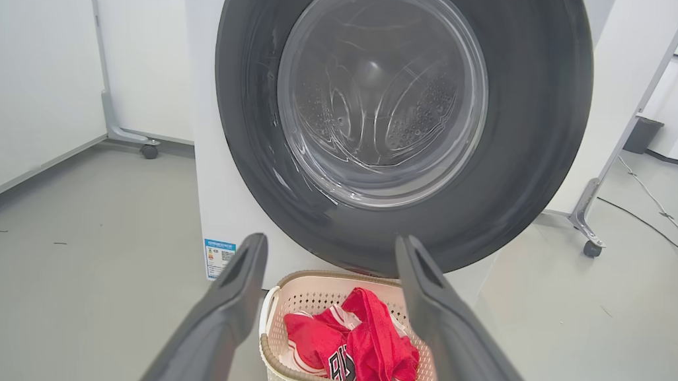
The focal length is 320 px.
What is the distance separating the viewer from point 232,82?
0.52 m

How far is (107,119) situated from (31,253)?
66.6 cm

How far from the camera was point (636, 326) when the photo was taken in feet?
2.75

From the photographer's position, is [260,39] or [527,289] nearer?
[260,39]

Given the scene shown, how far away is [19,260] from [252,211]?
49.3 centimetres

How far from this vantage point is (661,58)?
1.03 m

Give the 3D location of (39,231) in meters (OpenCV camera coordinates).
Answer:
(-0.681, 0.092, 0.710)

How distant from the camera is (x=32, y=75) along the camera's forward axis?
86.0 cm

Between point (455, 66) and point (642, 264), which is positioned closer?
point (455, 66)

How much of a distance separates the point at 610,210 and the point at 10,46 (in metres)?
2.41

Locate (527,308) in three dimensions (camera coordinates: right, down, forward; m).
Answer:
(0.496, 0.310, 0.822)

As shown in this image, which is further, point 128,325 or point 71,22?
point 71,22

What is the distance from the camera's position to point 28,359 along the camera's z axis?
46.1 cm

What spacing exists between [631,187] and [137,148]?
2.77 m

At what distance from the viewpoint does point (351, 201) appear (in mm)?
566

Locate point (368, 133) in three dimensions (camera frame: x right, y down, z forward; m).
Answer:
(0.053, -0.100, 0.584)

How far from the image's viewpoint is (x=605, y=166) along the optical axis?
119.0 centimetres

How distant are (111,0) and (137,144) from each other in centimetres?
46.8

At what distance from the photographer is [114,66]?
110.1 cm

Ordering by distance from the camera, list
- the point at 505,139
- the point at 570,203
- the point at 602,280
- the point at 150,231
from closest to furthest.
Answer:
the point at 505,139 < the point at 150,231 < the point at 602,280 < the point at 570,203

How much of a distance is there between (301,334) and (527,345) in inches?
20.97

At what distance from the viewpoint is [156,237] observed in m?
0.78

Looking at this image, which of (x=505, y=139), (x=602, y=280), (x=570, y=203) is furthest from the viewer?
(x=570, y=203)
